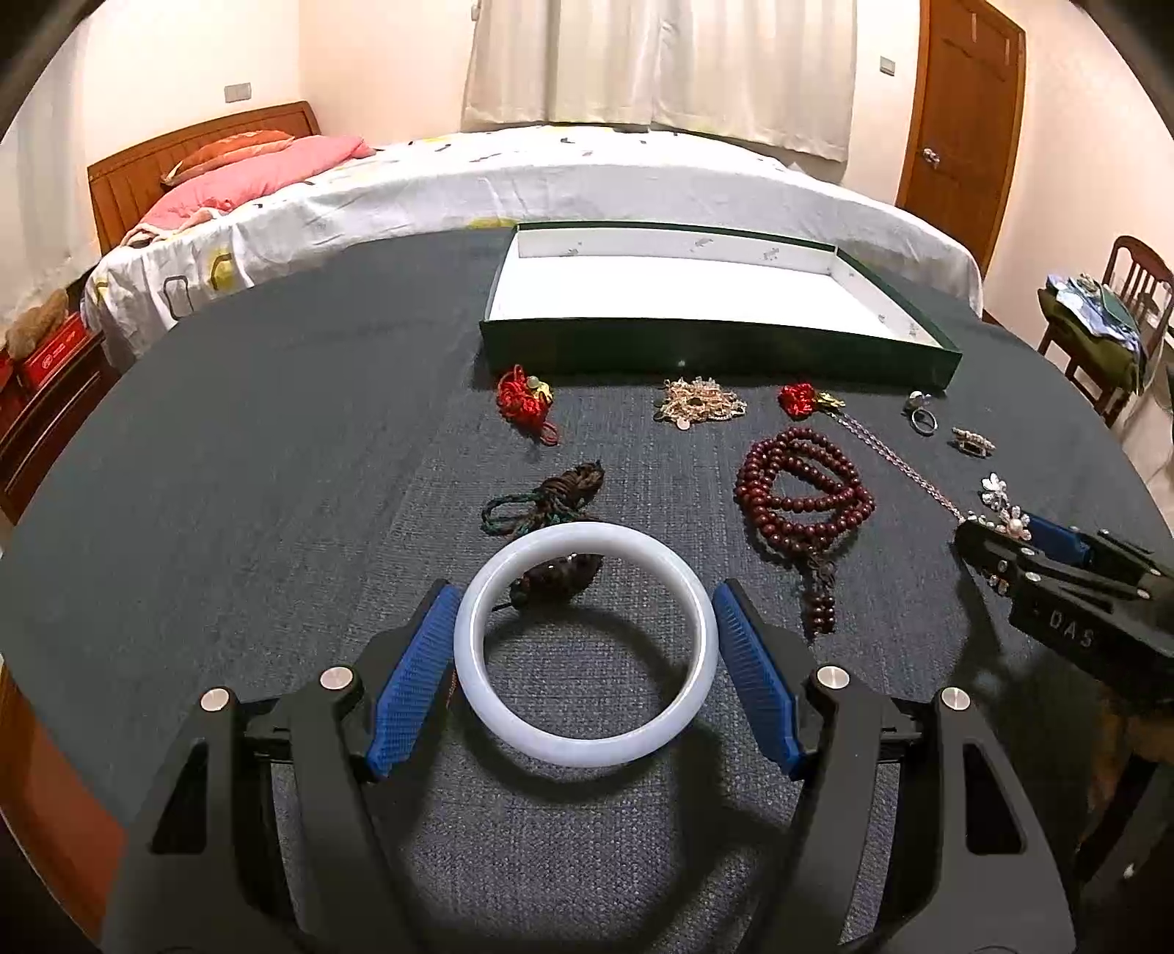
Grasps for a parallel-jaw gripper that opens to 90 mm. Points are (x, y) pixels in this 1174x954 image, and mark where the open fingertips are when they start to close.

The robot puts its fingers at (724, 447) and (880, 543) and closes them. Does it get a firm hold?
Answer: Yes

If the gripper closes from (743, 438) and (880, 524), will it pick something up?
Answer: Yes

